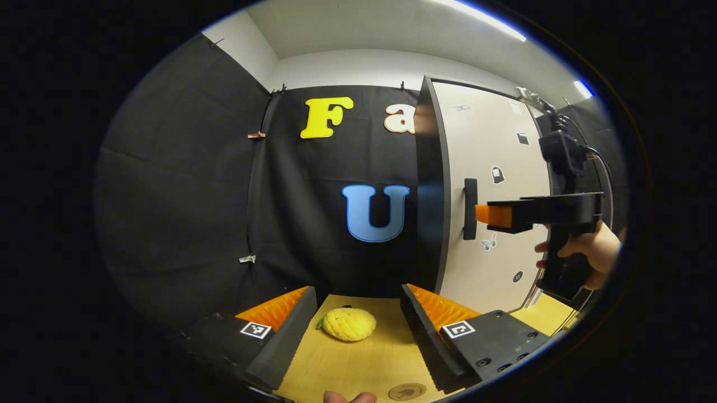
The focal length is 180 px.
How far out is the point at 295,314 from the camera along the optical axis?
0.096m

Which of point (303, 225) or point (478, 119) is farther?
point (303, 225)

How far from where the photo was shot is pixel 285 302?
11.2cm

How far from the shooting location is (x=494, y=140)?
1.079 ft

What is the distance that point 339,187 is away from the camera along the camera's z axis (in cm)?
87.4

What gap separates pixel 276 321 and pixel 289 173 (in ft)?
2.879

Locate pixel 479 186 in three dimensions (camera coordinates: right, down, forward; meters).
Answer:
(0.280, -0.043, 0.340)

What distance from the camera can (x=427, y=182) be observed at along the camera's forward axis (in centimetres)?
52.3

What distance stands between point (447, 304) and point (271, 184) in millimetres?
941

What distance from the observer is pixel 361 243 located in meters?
0.859

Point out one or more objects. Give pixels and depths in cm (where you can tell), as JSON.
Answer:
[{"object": "coaster", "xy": [407, 390]}, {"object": "yellow textured fruit", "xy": [348, 324], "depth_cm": 47.5}, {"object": "wooden table", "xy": [348, 364]}]

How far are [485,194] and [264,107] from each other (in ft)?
3.861

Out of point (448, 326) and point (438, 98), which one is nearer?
point (448, 326)

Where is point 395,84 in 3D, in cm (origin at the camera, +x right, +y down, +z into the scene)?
(24.5, -87.4, 90.3)

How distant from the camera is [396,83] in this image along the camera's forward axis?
2.962ft

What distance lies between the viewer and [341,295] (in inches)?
33.15

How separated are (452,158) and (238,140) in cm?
90.4

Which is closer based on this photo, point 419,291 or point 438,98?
point 419,291
